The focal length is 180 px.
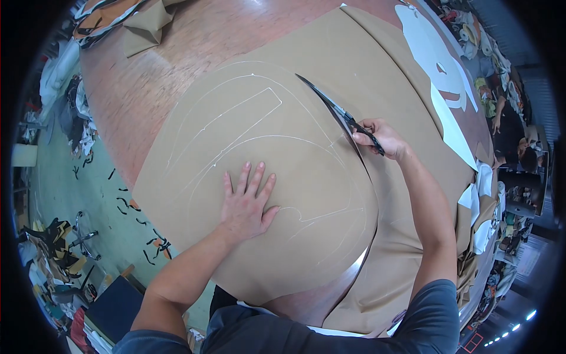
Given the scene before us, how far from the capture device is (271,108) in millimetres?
409

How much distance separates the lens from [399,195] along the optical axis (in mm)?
498

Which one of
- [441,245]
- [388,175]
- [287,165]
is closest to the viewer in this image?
[441,245]

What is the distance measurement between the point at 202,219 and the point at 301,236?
255mm

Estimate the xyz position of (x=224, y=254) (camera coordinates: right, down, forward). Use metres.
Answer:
(-0.134, 0.151, 0.343)

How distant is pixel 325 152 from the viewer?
447 mm

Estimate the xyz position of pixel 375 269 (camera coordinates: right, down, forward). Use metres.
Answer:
(0.296, 0.300, 0.514)

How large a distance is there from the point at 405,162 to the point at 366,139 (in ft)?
0.340

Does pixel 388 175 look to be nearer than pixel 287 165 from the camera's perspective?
No

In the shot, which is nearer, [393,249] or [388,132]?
[388,132]

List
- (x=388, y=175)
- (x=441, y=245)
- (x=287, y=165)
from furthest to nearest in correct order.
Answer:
1. (x=388, y=175)
2. (x=287, y=165)
3. (x=441, y=245)

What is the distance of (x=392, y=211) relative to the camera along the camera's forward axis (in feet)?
1.654

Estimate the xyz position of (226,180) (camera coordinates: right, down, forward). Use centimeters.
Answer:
(-14.3, -0.4, 40.0)

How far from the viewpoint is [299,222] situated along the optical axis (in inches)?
17.84

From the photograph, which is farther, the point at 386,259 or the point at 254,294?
the point at 386,259

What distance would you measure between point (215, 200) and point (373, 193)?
0.427 metres

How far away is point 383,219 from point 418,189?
0.231 metres

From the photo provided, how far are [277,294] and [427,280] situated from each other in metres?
0.414

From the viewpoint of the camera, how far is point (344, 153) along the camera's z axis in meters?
0.460

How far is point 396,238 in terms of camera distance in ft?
1.676

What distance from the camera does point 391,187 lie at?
49.7 cm

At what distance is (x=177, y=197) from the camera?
0.382 m

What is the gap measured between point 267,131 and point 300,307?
0.549 metres
